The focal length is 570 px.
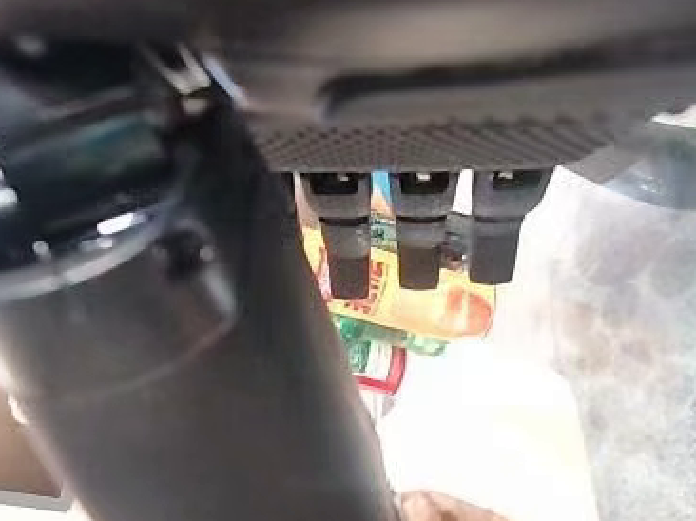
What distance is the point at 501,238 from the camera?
5.82 inches

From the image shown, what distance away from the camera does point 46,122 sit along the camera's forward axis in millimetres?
54

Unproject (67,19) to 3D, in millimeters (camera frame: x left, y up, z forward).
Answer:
(24, 20, 52)

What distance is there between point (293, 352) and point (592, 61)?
0.135 feet

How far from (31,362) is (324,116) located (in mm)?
39

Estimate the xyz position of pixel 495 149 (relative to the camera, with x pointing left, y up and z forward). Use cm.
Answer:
(-2.0, 1.5, 7.9)

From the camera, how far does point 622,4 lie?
1.99 inches

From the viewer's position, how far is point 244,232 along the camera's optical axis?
5.8 centimetres

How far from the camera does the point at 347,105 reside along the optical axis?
2.51 inches

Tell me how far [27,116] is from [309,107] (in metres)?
0.027

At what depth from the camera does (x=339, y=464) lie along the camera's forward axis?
69 mm

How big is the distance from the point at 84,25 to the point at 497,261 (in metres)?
0.121

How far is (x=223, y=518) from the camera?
0.062 m

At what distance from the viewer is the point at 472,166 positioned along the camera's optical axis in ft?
0.280

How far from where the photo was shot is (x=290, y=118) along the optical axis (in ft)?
0.224

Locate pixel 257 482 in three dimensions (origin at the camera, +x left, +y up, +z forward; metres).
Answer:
(0.010, -0.025, 0.062)

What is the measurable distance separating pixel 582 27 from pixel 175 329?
4.5cm

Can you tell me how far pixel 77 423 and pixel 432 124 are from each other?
5.1 cm
